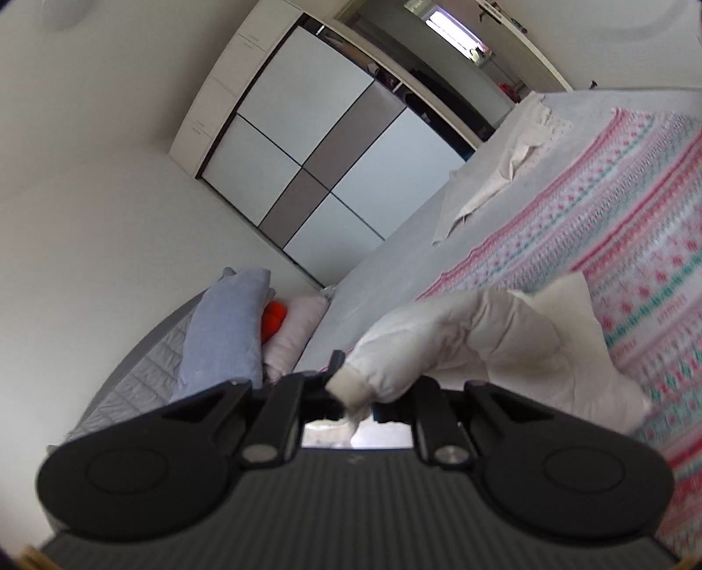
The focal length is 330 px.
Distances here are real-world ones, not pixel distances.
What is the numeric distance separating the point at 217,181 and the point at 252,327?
73.47 inches

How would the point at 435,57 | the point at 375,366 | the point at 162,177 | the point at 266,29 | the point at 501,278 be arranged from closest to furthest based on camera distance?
the point at 375,366 < the point at 501,278 < the point at 266,29 < the point at 162,177 < the point at 435,57

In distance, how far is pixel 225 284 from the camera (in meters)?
1.475

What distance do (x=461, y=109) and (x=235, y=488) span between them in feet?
12.678

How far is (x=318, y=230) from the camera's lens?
258.8 centimetres

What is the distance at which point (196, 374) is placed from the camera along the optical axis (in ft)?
3.890

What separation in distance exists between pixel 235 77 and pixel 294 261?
165.6 cm

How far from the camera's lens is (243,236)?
2.601 meters

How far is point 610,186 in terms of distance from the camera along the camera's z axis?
0.382 m

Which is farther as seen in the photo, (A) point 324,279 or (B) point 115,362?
(A) point 324,279

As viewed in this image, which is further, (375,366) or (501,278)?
(501,278)

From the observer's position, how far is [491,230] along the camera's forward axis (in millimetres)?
699

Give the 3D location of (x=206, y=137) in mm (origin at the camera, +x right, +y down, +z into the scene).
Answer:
(-1256, -1227, 2362)

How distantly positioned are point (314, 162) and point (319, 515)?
246.1 centimetres

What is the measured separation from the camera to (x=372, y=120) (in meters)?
2.045

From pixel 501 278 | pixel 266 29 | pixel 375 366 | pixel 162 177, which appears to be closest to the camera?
pixel 375 366

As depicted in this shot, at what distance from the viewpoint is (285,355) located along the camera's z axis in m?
1.315

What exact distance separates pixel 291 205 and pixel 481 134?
2208 millimetres

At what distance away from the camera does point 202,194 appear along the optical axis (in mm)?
2548

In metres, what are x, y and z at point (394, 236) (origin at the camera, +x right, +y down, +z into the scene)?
(0.191, -0.222, 1.573)

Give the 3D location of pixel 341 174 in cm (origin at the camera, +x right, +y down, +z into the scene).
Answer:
(-9.9, -79.3, 229.6)

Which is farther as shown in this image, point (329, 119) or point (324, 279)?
point (324, 279)

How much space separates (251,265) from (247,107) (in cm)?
127.2
